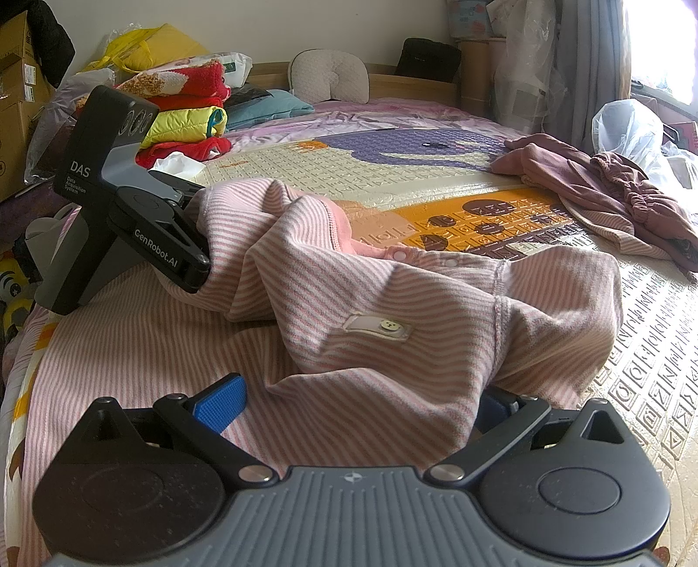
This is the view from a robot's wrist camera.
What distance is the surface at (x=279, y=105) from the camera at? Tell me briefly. Depth: 35.7 inches.
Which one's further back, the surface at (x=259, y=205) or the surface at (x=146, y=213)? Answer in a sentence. The surface at (x=259, y=205) lies farther out.
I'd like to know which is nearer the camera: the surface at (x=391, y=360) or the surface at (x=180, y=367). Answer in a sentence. That's the surface at (x=391, y=360).
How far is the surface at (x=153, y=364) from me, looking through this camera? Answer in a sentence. The depth is 6.2 inches.
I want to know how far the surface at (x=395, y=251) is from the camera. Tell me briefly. 9.4 inches or so.
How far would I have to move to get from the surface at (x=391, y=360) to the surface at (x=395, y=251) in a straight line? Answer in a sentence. My estimate is 4.9 inches.
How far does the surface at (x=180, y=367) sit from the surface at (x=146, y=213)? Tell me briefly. 3.3 inches
